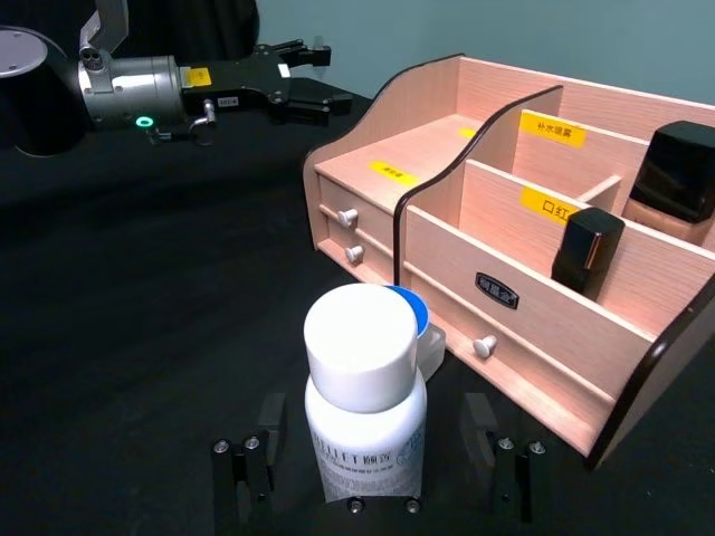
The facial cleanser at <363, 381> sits 12.6 centimeters from the camera.
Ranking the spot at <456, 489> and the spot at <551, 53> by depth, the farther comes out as the spot at <551, 53>.
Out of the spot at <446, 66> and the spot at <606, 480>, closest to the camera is the spot at <606, 480>.
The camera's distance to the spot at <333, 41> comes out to 77.3 centimeters.
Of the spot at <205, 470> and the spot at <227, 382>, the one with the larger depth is the spot at <227, 382>.
